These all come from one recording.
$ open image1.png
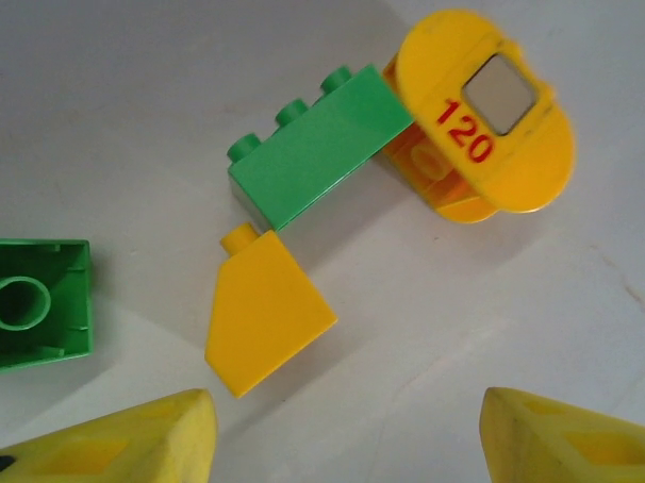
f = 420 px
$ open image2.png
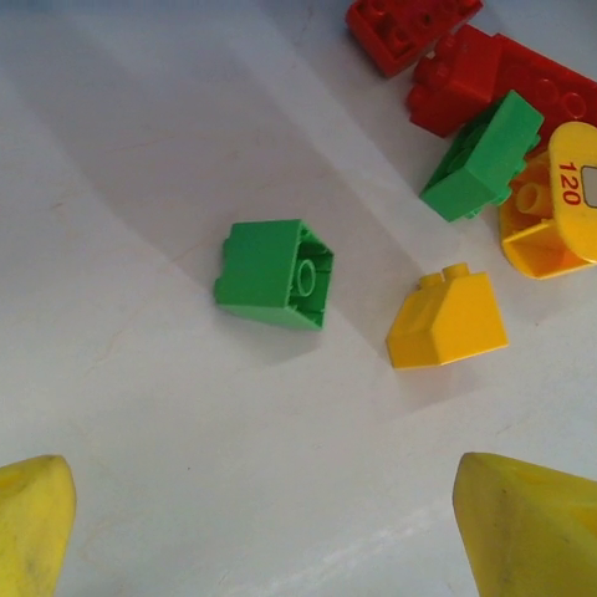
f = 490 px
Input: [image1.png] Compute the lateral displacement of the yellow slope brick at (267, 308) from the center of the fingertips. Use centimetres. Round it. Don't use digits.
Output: Left by two centimetres
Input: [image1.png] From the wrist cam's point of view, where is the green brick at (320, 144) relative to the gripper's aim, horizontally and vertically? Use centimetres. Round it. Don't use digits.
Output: Left by one centimetre, up by five centimetres
